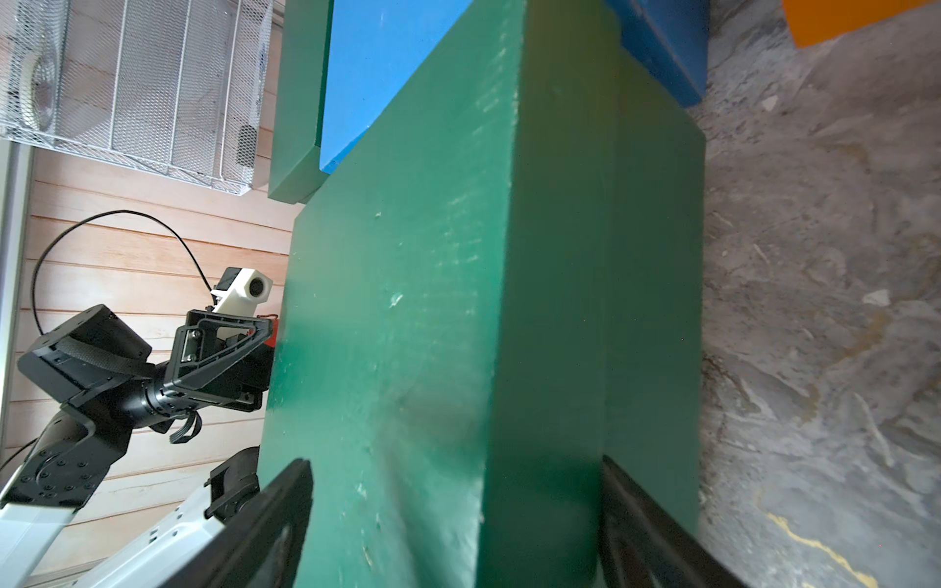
Q: Does the orange box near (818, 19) appear on the left or right relative to the tool tip?
A: Right
Q: how far forward along the tool axis is the orange box relative to the finger tips
Give it in cm.
A: ~9.4 cm
Q: In the camera's picture, would you move the gripper up or down to point at the orange box?
A: Up
